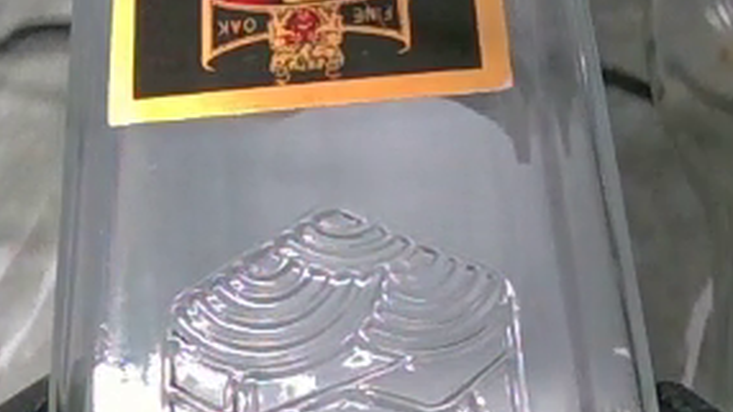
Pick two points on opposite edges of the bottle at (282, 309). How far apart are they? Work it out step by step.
Actual size: about 6.1 cm
Endpoints: (60, 309), (636, 309)
Size in pixels = 636 - 60 = 576 px
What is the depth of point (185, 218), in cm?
11.8
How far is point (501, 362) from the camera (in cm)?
11.3
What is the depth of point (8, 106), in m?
0.25
